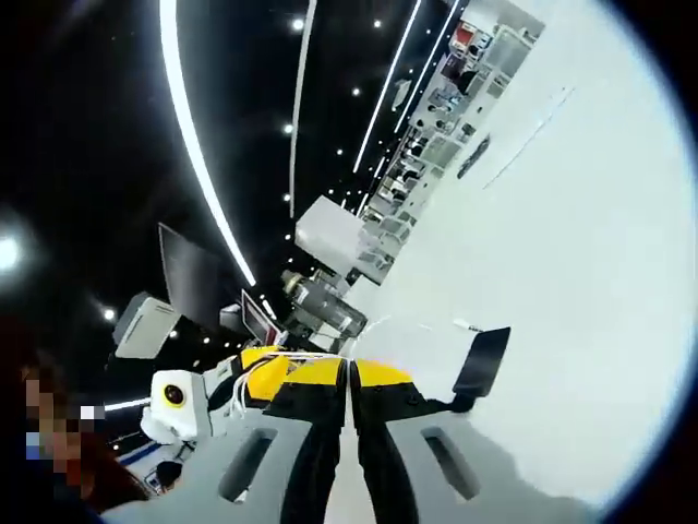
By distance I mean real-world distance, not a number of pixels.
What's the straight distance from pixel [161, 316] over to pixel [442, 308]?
322.1 cm

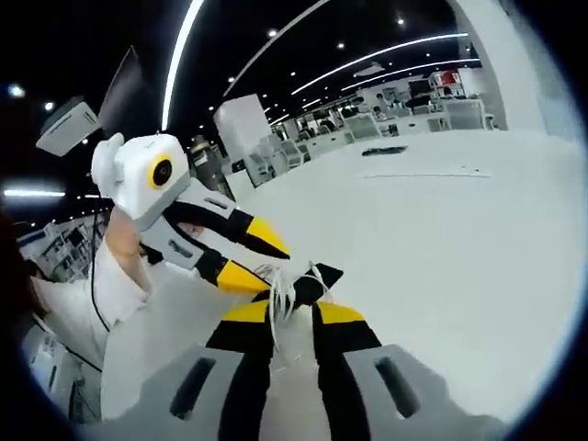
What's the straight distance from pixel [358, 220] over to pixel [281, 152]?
361.1 cm

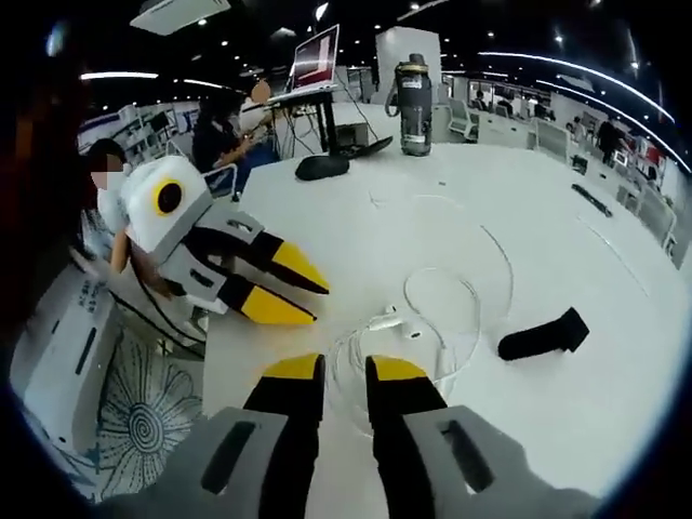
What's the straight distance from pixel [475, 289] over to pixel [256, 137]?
179.9 cm

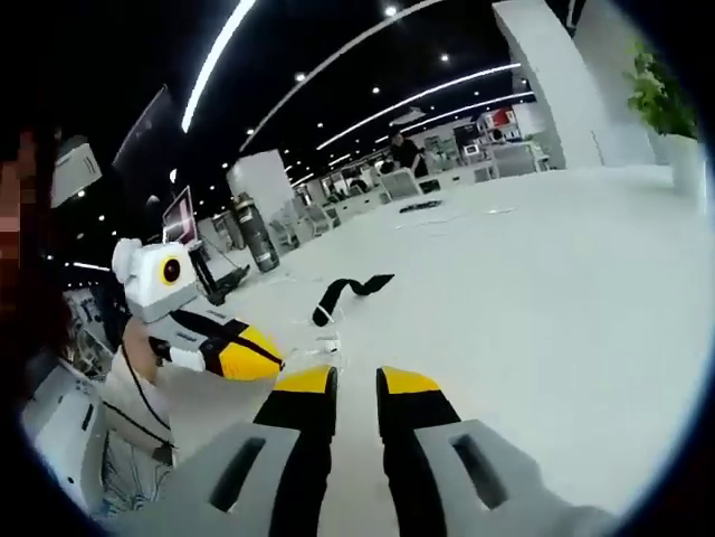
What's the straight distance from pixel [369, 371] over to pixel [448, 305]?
9.9 cm

